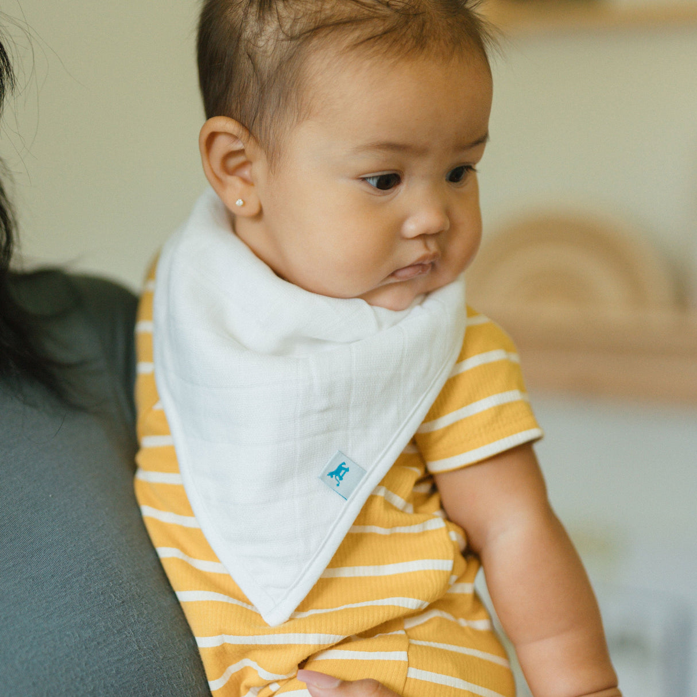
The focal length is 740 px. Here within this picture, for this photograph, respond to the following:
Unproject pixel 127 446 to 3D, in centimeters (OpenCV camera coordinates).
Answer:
(-24, 11, 81)

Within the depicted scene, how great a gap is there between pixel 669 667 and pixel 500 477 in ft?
3.23

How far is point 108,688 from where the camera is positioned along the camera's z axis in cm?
58

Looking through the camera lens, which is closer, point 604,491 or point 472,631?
point 472,631

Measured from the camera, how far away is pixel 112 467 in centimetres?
75

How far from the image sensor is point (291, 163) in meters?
0.65

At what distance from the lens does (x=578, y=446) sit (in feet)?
7.39

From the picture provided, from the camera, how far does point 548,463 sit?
2273mm

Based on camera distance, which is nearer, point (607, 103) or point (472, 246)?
point (472, 246)

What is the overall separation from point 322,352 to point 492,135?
1.77 metres

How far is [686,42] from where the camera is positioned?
2.05m

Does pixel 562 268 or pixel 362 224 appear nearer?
pixel 362 224

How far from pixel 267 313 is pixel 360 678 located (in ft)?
1.10

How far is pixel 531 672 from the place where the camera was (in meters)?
0.68

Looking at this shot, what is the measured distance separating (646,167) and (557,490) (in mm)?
991

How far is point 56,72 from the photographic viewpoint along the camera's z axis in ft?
6.92

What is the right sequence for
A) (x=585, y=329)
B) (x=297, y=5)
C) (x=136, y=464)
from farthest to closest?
(x=585, y=329), (x=136, y=464), (x=297, y=5)

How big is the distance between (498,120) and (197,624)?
1911mm

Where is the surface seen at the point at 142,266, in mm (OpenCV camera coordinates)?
(-693, -275, 2484)

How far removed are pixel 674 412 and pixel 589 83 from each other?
0.99 metres

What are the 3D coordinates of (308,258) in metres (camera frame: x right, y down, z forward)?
(-0.04, -0.08, 0.67)

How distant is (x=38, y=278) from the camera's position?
2.94 ft

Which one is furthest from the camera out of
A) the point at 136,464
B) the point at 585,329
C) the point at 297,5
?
the point at 585,329
